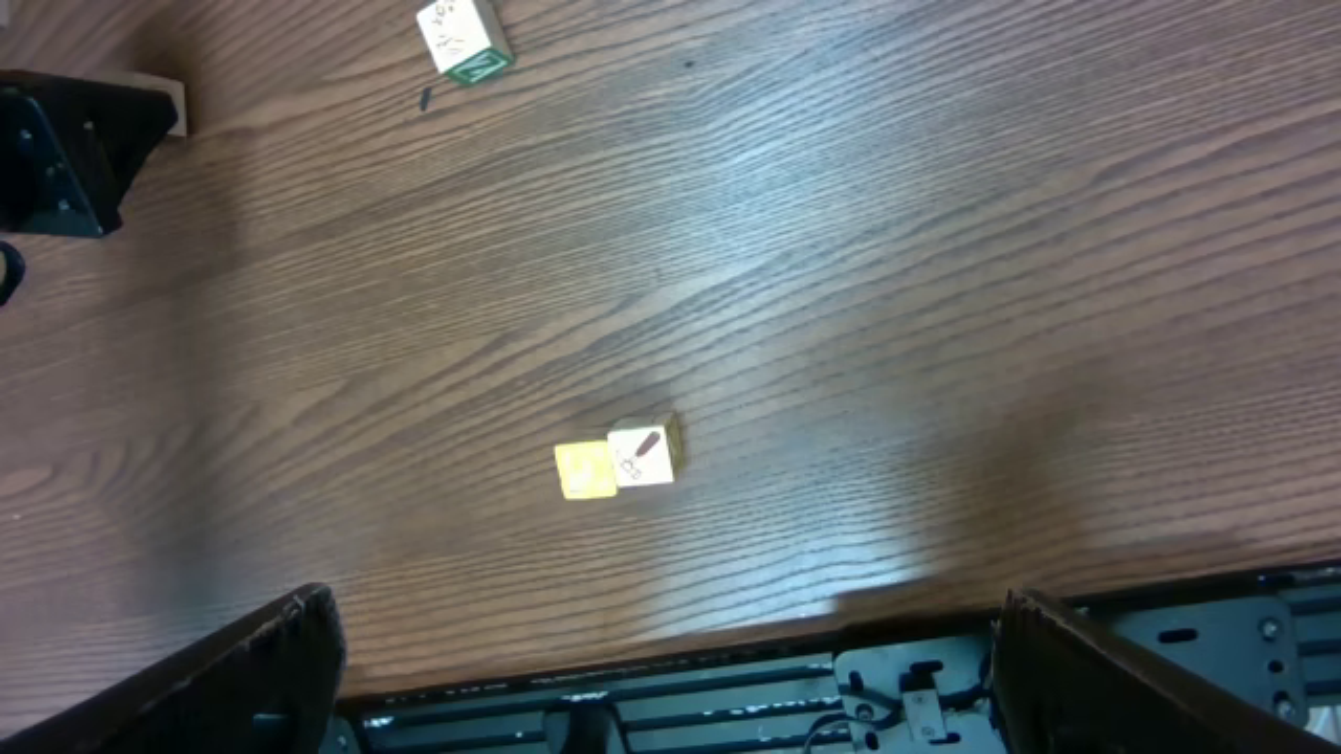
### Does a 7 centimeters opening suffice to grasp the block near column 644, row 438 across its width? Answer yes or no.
Yes.

